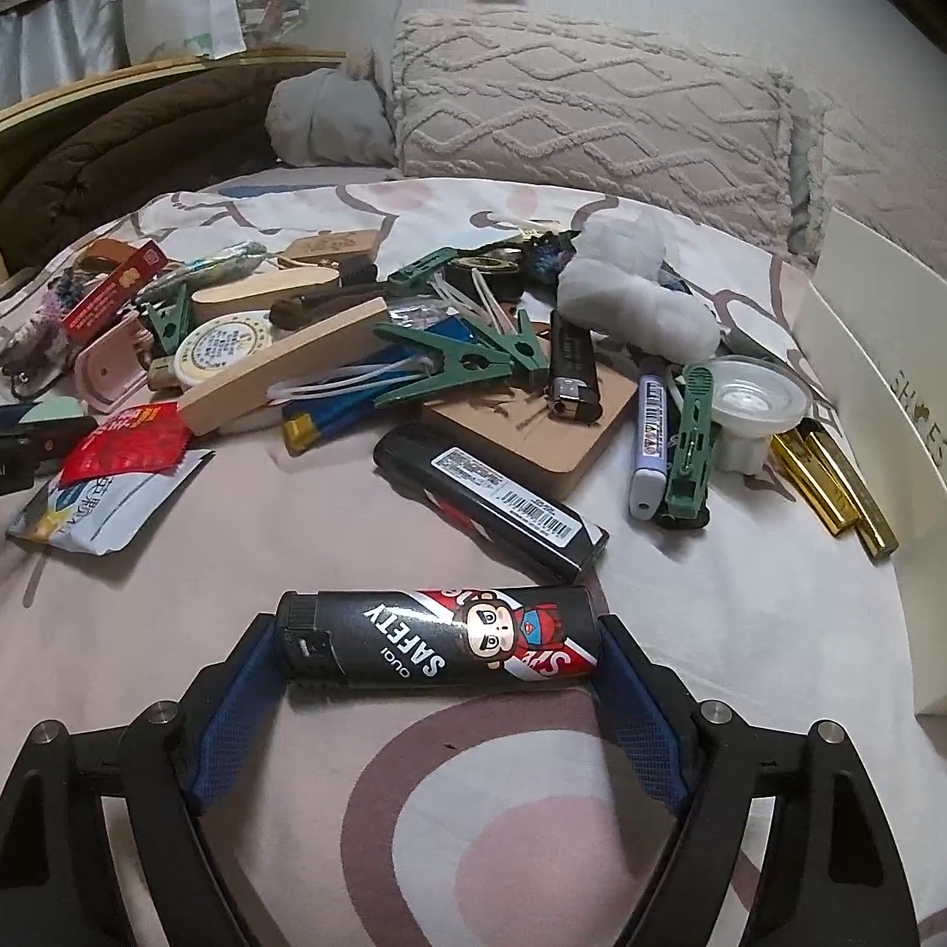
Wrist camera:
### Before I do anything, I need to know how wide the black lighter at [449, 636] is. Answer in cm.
2.3 cm

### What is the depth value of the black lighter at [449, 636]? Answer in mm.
100 mm

